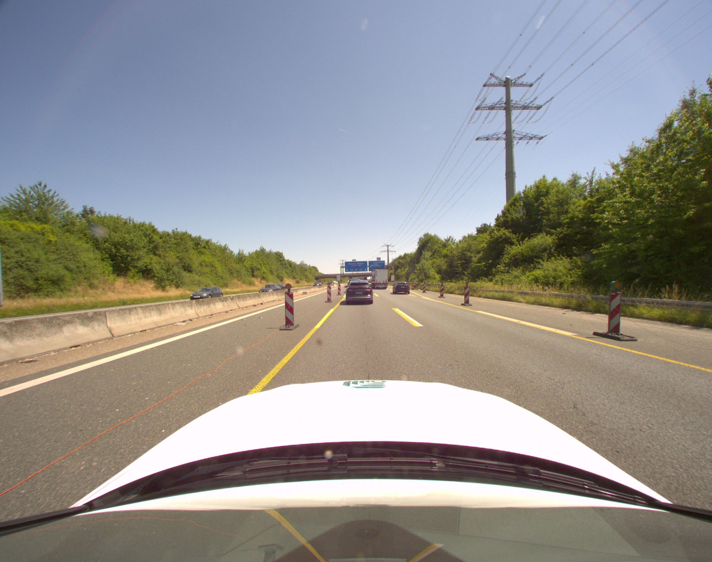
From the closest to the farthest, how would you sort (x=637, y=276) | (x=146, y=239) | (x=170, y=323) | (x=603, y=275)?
(x=170, y=323) < (x=637, y=276) < (x=603, y=275) < (x=146, y=239)

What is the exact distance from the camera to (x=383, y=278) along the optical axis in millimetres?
49923

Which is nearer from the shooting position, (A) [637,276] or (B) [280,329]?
(B) [280,329]

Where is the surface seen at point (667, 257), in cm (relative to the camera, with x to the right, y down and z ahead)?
(1474, -103, 1283)

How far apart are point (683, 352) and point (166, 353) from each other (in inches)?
430

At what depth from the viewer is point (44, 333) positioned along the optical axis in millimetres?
5964

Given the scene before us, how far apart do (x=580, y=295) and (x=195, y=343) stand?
17152 millimetres

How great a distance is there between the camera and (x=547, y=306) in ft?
51.1

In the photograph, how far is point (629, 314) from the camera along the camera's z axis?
36.1 feet

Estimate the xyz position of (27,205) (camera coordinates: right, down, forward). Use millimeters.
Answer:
(-39399, -8683, 31475)

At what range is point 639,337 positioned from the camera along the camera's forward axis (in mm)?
7029

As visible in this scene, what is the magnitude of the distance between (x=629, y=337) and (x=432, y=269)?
131 ft

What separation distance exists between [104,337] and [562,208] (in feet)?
109

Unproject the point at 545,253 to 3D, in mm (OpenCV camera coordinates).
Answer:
(15404, -2166, 22264)

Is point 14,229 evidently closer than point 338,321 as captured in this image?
No

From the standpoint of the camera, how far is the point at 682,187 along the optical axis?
1190cm

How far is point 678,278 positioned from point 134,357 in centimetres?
2142

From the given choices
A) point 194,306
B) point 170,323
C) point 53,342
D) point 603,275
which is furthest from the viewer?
point 603,275

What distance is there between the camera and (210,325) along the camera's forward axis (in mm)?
9529

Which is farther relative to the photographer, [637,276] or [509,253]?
[509,253]

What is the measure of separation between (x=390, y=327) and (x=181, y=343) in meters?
5.89

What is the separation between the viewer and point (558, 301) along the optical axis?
1509cm

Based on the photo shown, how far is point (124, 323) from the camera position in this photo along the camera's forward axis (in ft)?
26.2
